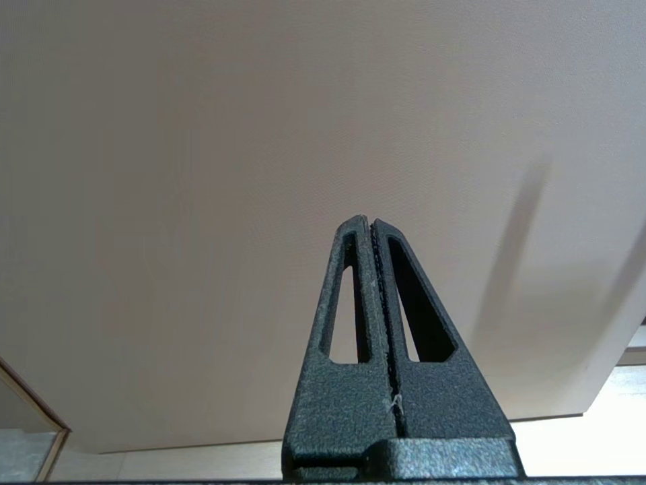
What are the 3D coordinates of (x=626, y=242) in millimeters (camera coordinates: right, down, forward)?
(368, 0, 526)

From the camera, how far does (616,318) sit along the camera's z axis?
2.029 ft

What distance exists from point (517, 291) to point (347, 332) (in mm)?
232

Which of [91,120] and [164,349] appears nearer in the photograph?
[91,120]

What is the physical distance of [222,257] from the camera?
521 mm

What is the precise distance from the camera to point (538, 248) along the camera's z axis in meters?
0.53

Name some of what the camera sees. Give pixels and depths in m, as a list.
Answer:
- door [234,135]: 0.424 m

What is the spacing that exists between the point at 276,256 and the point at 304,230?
52 mm

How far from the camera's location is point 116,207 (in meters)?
0.47

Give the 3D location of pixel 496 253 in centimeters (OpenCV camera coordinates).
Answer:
(21.0, 1.3, 53.0)

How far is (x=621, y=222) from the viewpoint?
506 millimetres

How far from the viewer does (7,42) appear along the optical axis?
368 mm

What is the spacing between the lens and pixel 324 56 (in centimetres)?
38.0

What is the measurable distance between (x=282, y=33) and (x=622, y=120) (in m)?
0.34

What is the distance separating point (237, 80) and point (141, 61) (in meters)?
0.08

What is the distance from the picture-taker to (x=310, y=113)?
0.41 metres

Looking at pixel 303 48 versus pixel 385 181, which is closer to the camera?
pixel 303 48

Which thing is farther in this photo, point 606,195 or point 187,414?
point 187,414
